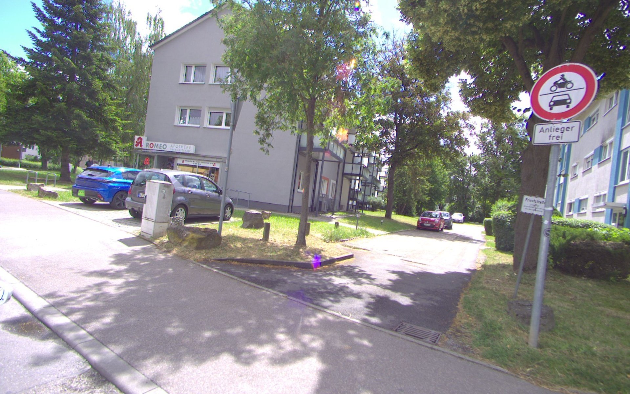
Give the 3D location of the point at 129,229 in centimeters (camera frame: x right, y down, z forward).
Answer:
(-471, 58, 813)

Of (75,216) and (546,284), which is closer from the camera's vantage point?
(546,284)

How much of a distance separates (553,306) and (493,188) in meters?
62.8

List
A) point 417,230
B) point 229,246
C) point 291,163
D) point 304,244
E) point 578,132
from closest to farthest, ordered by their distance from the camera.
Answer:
point 578,132, point 229,246, point 304,244, point 291,163, point 417,230

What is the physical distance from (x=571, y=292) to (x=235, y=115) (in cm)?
801

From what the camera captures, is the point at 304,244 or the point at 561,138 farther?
the point at 304,244

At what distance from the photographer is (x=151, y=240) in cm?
692

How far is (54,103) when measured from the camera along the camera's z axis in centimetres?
2033

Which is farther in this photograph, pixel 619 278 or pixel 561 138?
pixel 619 278

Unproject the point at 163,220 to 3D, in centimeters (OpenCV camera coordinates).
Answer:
(-336, 31, 714)

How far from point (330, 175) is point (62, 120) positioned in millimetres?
18699

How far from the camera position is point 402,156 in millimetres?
26948

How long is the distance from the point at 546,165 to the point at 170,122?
2153 centimetres

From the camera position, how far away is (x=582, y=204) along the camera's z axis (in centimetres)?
2095

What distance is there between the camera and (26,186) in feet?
50.3

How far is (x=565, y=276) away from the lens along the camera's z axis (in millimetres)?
8241

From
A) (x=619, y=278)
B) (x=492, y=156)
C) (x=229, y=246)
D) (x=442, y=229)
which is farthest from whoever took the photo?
(x=492, y=156)

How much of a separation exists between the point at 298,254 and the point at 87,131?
20421 millimetres

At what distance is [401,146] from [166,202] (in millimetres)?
21950

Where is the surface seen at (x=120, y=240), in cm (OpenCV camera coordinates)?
(-409, 69, 676)

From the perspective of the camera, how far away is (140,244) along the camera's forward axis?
21.8ft

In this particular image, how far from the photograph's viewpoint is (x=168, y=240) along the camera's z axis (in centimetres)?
690

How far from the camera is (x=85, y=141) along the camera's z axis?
2119cm
